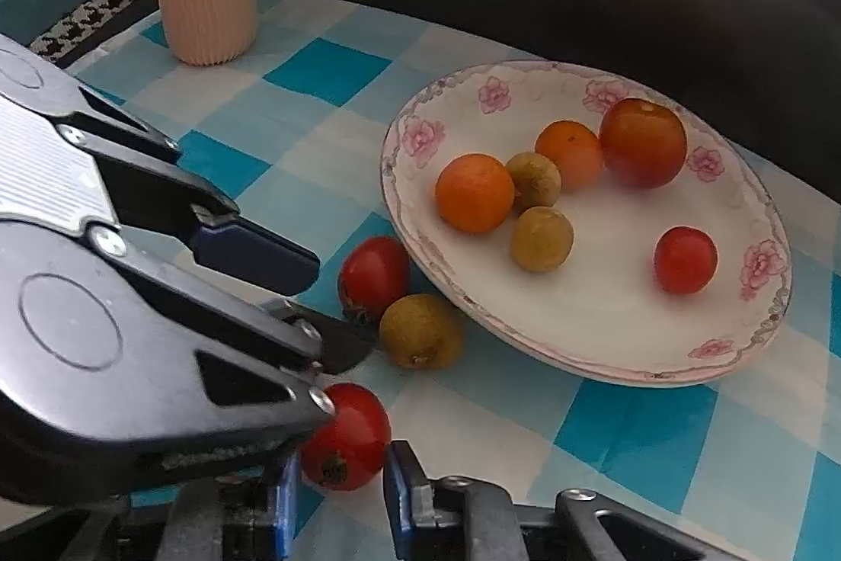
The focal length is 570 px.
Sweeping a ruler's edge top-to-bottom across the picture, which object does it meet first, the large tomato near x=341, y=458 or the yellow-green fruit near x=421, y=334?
the yellow-green fruit
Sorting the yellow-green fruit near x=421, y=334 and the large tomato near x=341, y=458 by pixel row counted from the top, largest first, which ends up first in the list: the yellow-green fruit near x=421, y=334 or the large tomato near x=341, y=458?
the large tomato
